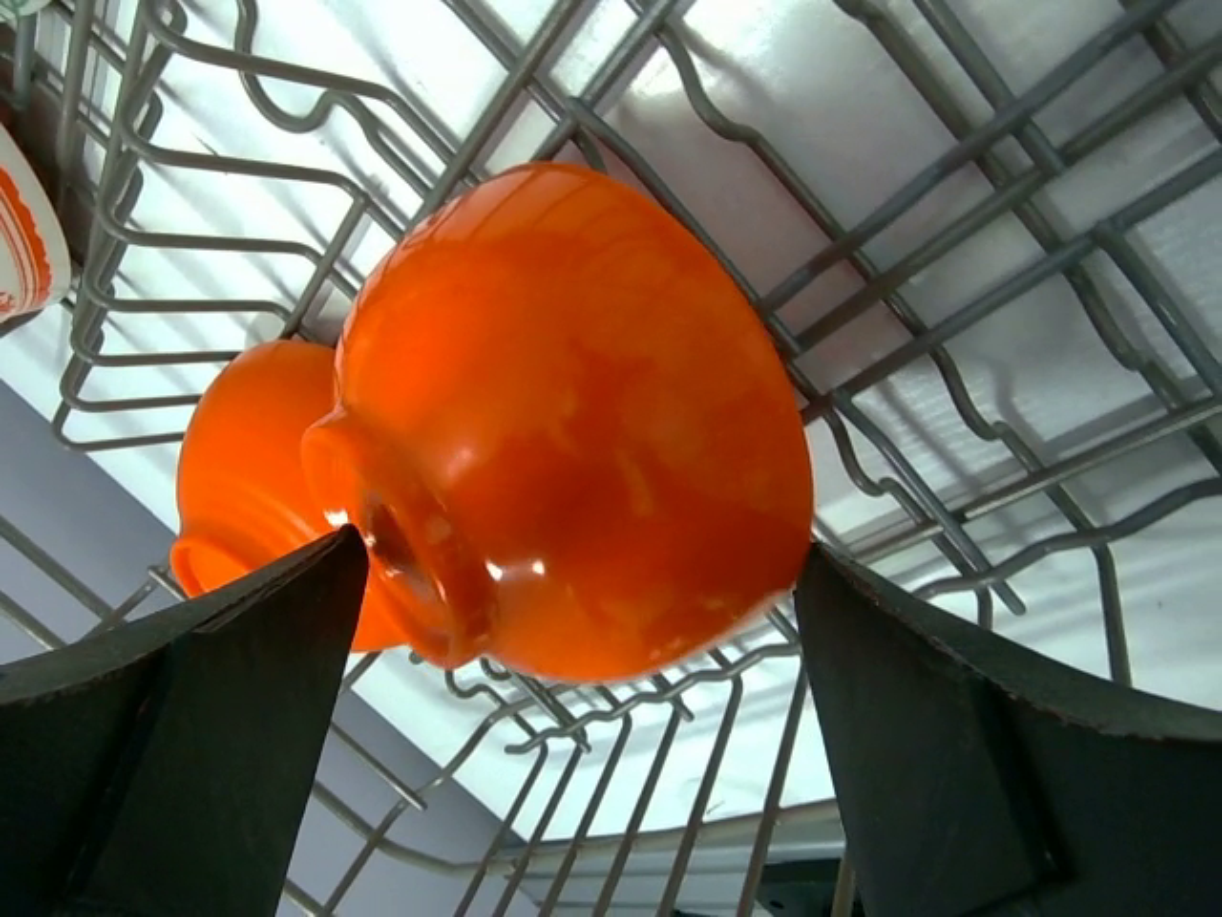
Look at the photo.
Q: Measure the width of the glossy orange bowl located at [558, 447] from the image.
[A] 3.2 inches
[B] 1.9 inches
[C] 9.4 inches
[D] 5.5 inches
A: [A] 3.2 inches
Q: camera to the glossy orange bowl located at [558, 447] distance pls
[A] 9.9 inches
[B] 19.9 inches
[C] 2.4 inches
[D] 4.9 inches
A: [D] 4.9 inches
